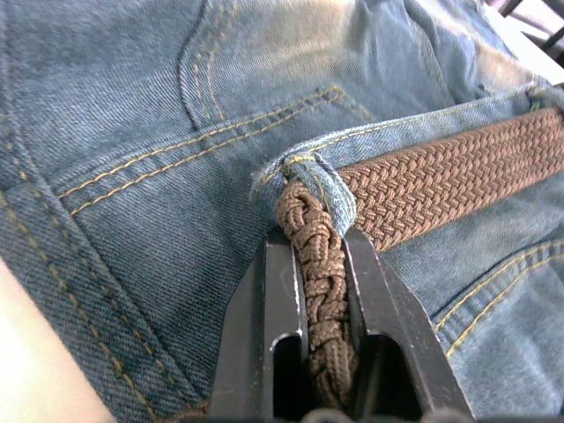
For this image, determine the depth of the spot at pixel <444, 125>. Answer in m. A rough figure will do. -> ~0.15 m
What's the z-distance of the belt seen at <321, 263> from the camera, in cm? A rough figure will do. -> ~7 cm
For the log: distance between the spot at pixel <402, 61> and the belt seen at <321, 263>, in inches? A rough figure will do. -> ~7 in
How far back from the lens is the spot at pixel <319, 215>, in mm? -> ~74 mm
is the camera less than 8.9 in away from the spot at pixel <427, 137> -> Yes
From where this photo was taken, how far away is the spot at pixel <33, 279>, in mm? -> ~76 mm
